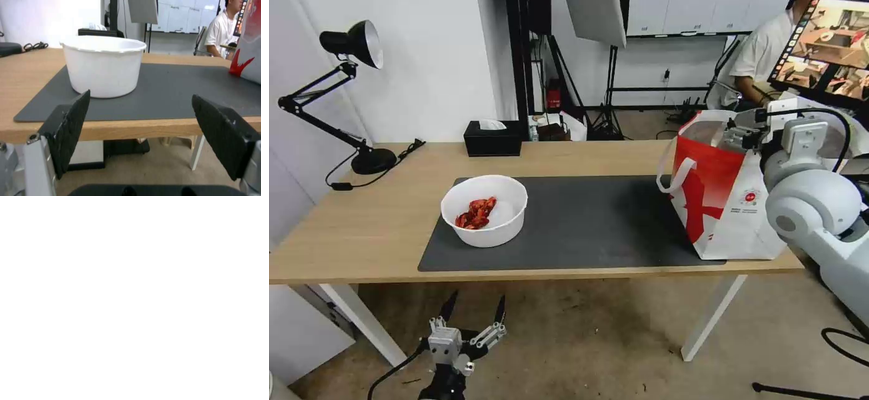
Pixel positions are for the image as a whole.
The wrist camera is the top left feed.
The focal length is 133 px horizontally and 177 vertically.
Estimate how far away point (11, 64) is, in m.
0.499
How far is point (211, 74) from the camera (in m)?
0.579
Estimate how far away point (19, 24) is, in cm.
75.2
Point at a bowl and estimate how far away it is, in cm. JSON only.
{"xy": [103, 65], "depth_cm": 29.4}
